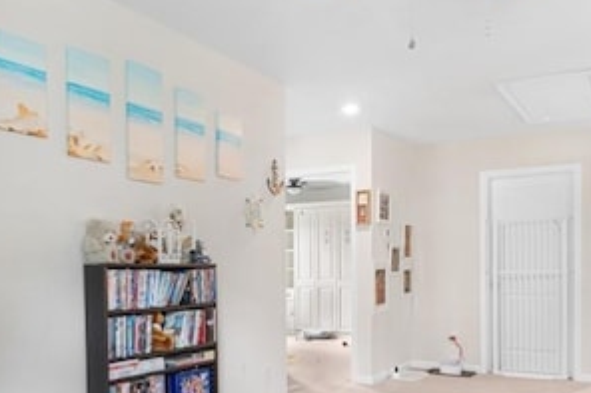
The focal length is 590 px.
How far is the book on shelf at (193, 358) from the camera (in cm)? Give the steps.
Edges: (164, 364), (216, 355)
Physical span ≈ 30.3 cm
Span in the image = √((216 - 164)² + (364 - 355)²) = 53 px
Distance from the camera = focal length · physical span / span in the image = 590 · 30.3 / 53 = 337.3 cm
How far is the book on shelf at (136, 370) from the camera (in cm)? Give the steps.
Edges: (108, 373), (164, 361)
Physical span ≈ 29.6 cm
Span in the image = √((164 - 108)² + (373 - 361)²) = 57 px
Distance from the camera = focal length · physical span / span in the image = 590 · 29.6 / 57 = 306.4 cm
